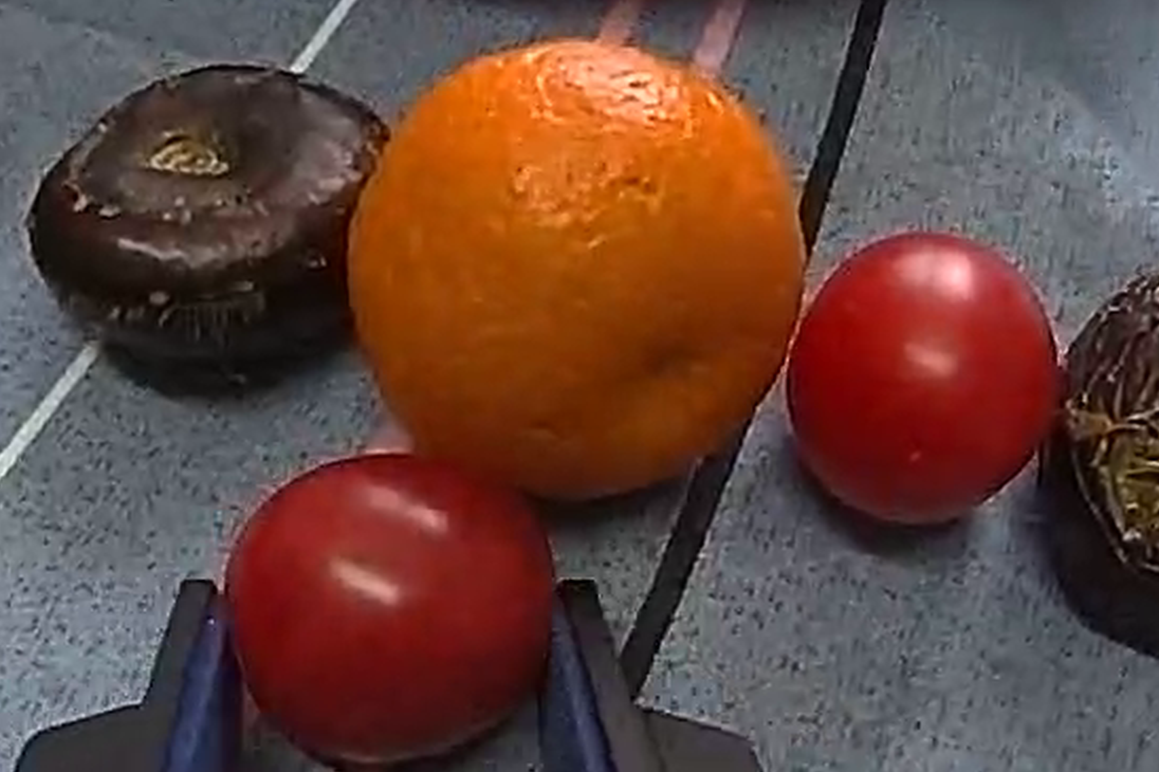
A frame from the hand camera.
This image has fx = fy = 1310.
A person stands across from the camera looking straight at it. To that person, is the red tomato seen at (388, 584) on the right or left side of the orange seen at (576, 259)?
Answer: Right
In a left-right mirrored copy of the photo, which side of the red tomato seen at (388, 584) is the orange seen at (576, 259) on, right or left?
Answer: Left
